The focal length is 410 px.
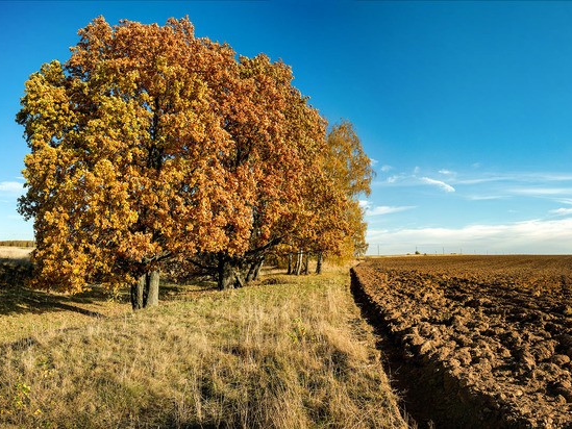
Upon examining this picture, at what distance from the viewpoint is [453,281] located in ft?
90.2

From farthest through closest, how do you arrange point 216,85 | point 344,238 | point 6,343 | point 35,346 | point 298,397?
point 344,238, point 216,85, point 6,343, point 35,346, point 298,397

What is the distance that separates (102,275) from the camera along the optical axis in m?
18.3

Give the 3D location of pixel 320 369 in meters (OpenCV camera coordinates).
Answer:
(0.71, 3.14, 8.24)

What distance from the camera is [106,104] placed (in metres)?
15.5

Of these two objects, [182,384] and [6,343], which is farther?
[6,343]

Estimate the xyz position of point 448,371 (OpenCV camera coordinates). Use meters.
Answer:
(3.04, 2.93, 7.46)

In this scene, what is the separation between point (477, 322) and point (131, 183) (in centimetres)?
1318

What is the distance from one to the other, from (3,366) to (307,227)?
17383mm

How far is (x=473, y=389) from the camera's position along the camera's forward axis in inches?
256

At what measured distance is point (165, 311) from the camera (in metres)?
14.5

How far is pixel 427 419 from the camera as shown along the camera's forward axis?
263 inches

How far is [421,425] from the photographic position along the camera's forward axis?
21.5ft

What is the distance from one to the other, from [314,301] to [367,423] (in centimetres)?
999

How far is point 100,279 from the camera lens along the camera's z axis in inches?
725

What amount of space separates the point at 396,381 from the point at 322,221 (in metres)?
18.2

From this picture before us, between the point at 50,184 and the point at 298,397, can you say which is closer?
the point at 298,397

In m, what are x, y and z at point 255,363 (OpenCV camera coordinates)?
(-0.63, 3.15, 8.61)

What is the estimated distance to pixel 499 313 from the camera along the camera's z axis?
13.3m

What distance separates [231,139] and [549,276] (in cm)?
2589

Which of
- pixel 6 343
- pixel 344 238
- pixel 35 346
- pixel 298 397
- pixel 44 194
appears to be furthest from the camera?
pixel 344 238

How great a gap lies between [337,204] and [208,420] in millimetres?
20352

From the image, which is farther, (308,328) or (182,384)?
(308,328)
